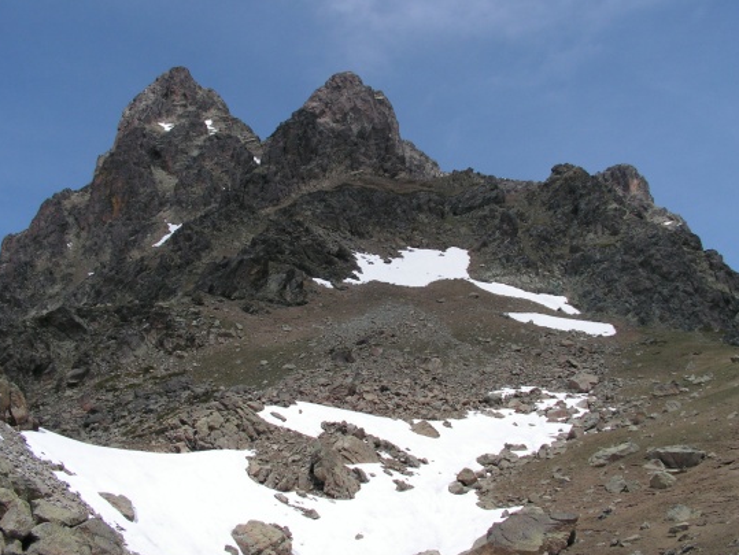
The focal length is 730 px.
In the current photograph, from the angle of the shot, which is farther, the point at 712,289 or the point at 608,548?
the point at 712,289

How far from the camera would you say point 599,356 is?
52534 millimetres

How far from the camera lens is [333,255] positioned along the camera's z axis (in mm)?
76618

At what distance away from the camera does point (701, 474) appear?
21613 millimetres

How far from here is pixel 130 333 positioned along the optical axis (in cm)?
5749

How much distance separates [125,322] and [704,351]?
144 ft

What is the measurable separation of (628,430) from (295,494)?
14636 millimetres

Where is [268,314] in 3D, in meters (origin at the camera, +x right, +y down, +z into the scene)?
(-8.75, 3.20, 62.59)

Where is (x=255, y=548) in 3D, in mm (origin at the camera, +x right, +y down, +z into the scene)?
(-3105, 7408, 19754)

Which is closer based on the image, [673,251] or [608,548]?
[608,548]

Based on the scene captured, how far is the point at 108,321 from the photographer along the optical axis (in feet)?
200

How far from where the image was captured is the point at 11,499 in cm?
1443

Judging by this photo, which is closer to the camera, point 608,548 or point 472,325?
point 608,548

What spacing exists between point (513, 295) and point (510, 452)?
139 ft

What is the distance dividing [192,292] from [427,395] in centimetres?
3709

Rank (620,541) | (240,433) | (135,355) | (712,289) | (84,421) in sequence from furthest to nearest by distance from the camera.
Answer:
(712,289) → (135,355) → (84,421) → (240,433) → (620,541)

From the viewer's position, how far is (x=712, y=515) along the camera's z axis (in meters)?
17.9

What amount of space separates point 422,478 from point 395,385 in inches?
539

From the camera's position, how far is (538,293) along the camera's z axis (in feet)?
244

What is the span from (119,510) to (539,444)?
781 inches

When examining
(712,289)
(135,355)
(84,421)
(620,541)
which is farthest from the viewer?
(712,289)

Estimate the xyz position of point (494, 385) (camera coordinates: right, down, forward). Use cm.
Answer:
(764, 664, 4457)

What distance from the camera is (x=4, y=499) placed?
14.3 m
